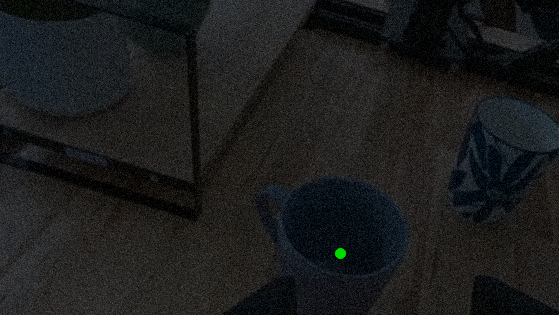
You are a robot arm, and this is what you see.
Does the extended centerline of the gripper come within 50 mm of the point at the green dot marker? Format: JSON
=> {"value": false}
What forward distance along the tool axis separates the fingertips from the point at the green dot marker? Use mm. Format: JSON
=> {"value_mm": 262}
